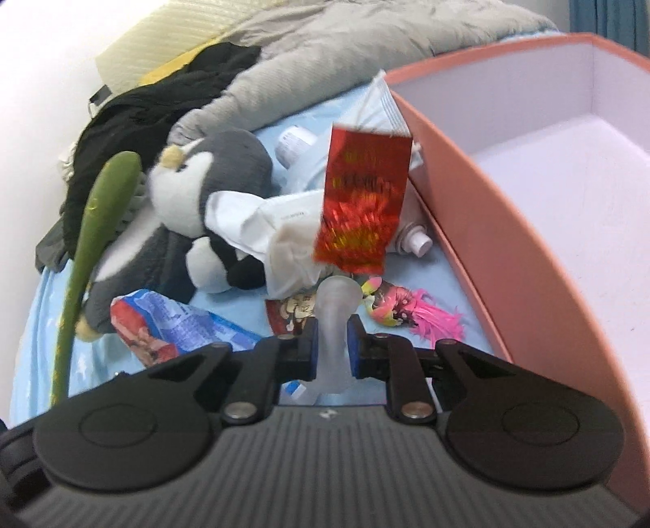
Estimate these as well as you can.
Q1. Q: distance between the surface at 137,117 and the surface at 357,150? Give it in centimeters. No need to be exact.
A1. 49 cm.

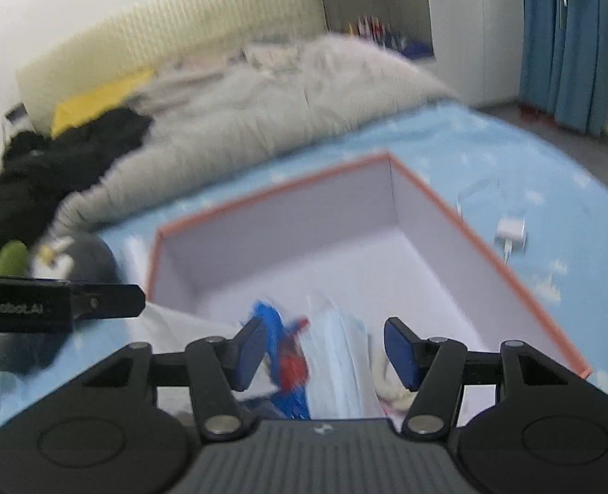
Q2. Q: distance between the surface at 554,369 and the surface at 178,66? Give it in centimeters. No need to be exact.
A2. 190 cm.

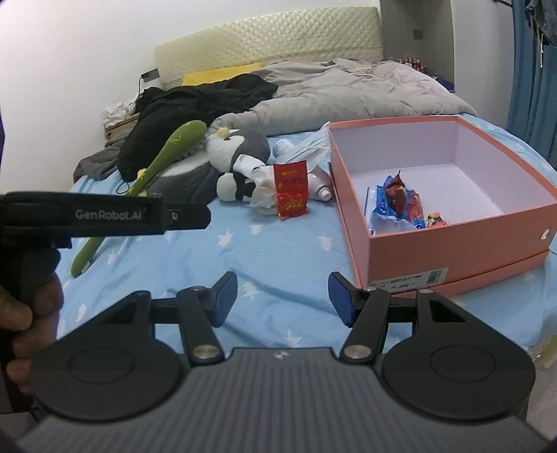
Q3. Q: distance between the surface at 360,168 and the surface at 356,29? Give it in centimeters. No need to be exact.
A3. 172 cm.

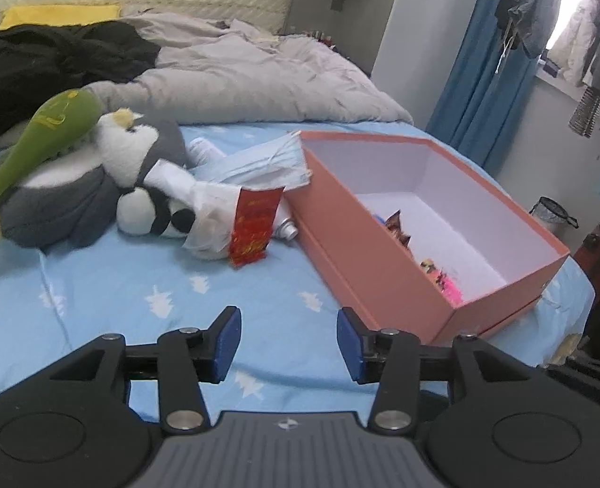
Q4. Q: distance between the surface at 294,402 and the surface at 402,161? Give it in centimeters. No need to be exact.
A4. 47 cm.

